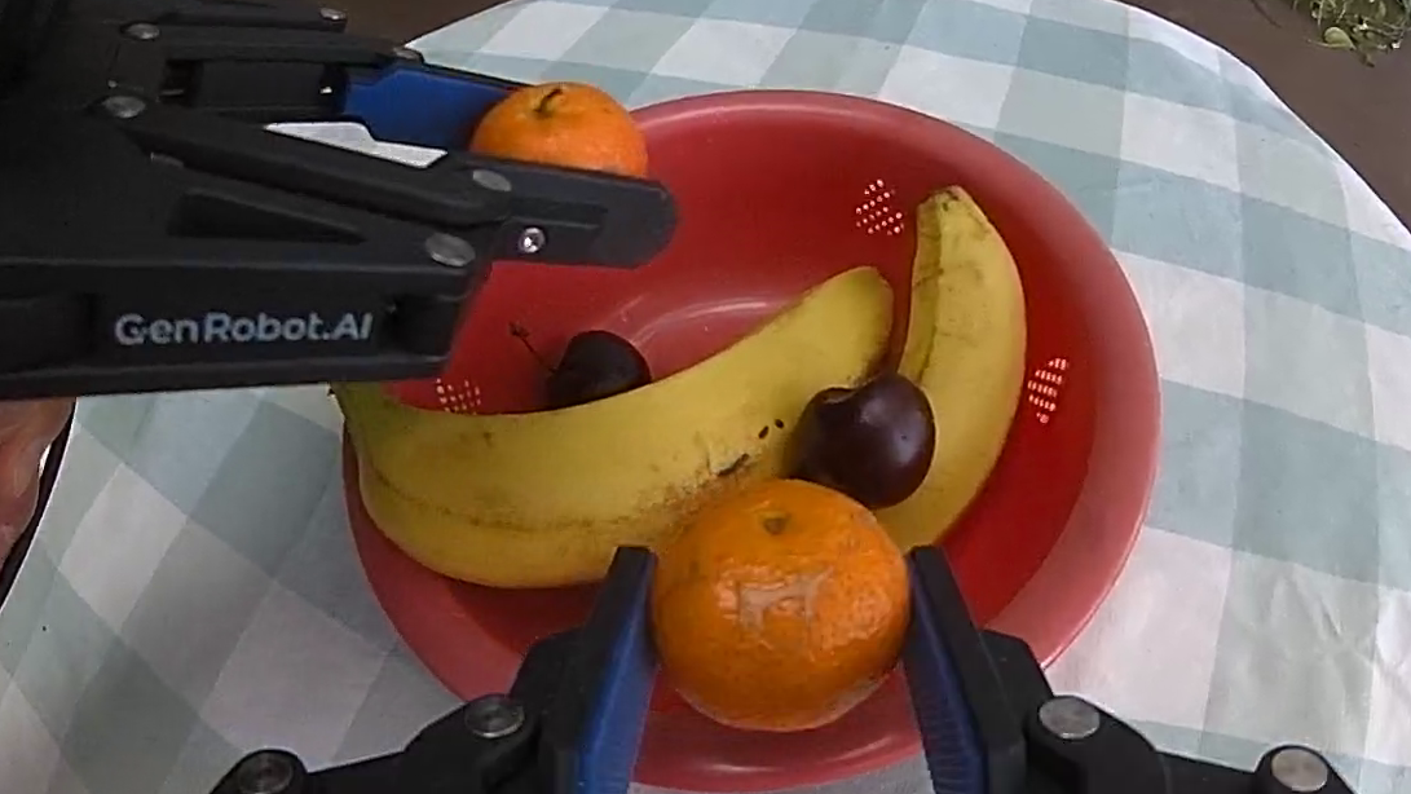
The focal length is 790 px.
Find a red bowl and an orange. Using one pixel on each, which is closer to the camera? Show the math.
Red bowl: at (790, 185), depth: about 24.3 cm
Orange: at (784, 589), depth: about 9.9 cm
Compare the depths: 9.9 < 24.3
Closer to the camera: orange
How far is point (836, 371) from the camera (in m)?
0.20
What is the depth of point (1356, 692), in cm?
16.3
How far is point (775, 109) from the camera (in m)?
0.23
